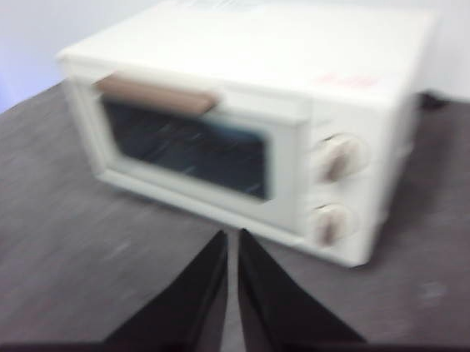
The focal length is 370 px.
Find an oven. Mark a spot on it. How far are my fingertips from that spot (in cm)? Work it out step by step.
Where the fingertips would meet: pixel (233, 241), depth ≈ 12.3 cm
Oven: pixel (292, 44), depth ≈ 36.6 cm
Forward = object depth - fingertip depth = 36.6 - 12.3 = 24.3 cm
Right of the fingertips ≈ 5.9 cm
Down from the fingertips ≈ -13.4 cm
Distance = sqrt(forward^2 + right^2 + down^2) = sqrt(24.3^2 + 5.9^2 + (-13.4)^2) = 28.4 cm
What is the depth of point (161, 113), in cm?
39.7
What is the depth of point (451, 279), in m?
0.372
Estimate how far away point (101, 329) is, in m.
0.368
